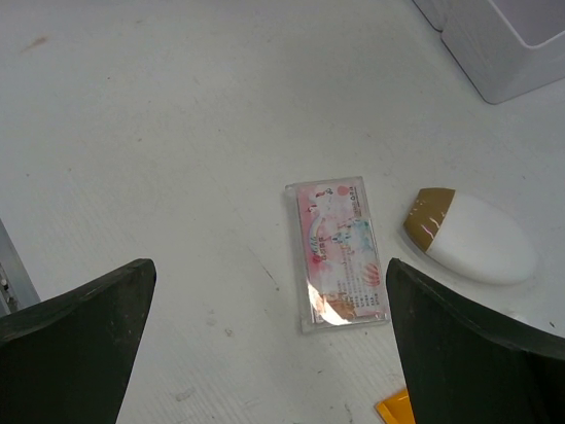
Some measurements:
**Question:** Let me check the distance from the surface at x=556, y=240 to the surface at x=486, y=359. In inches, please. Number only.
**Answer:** 11.5

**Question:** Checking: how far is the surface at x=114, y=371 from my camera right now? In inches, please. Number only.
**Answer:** 4.6

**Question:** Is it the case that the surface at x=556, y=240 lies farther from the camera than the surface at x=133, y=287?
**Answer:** yes

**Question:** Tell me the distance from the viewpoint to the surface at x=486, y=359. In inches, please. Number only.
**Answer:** 3.0

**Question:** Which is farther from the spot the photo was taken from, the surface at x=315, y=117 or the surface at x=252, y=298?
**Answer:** surface at x=315, y=117

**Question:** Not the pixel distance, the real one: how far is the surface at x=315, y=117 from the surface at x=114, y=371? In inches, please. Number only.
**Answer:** 11.5

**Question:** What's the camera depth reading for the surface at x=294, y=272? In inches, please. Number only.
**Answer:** 12.2

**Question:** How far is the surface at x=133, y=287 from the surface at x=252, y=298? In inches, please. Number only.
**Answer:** 7.1

